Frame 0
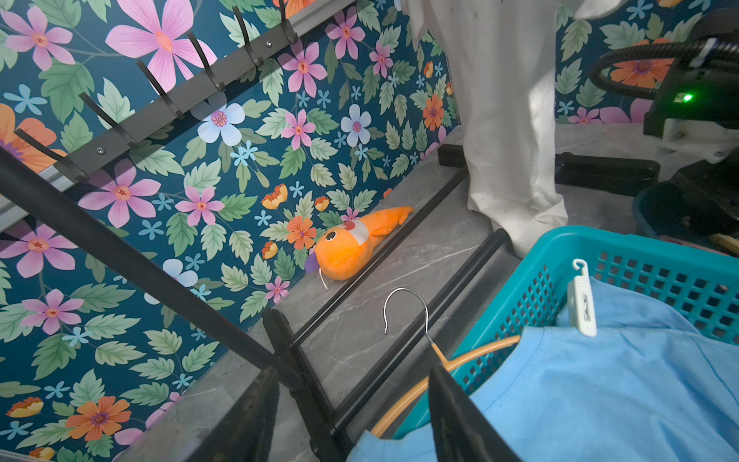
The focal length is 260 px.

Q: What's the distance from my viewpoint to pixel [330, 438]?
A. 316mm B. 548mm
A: A
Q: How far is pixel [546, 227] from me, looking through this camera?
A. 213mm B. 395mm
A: B
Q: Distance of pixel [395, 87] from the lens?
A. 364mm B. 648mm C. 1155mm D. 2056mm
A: B
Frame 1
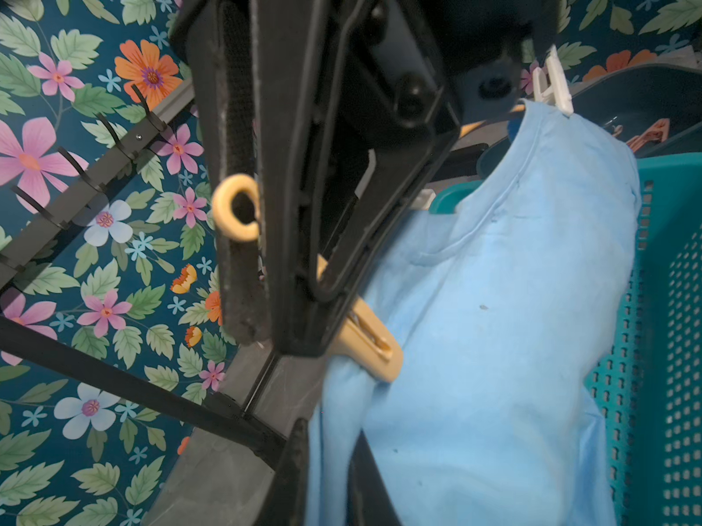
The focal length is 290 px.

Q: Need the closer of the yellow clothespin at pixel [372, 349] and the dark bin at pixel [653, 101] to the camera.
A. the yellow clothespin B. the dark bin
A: A
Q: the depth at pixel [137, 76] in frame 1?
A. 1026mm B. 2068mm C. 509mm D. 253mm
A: C
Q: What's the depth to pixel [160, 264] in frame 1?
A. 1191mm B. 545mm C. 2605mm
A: B
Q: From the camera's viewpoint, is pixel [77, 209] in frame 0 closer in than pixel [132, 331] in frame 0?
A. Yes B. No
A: A
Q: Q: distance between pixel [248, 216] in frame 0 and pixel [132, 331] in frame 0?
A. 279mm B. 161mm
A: A
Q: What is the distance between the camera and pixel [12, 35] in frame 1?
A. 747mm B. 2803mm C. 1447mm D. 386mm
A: D
